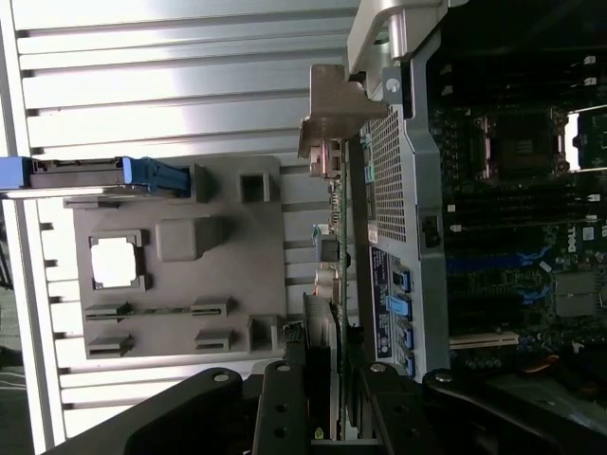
<question>Compute the depth of the spot at (175,153) in camera coordinates.</question>
<answer>15.4 in</answer>
<question>Compute the depth of the spot at (84,51) in camera coordinates.</question>
<answer>15.1 in</answer>
<question>Compute the depth of the spot at (45,62) in camera coordinates.</question>
<answer>15.2 in</answer>
<question>Compute the depth of the spot at (213,82) in camera coordinates.</question>
<answer>15.2 in</answer>
<question>Compute the depth of the spot at (36,164) in camera coordinates.</question>
<answer>9.4 in</answer>
<question>Compute the depth of the spot at (306,28) in camera coordinates.</question>
<answer>15.0 in</answer>
<question>Can you estimate how far the spot at (213,82) is from the spot at (45,62)?</question>
<answer>7.0 in</answer>
<question>camera to the spot at (266,21) distance pls</question>
<answer>15.0 in</answer>
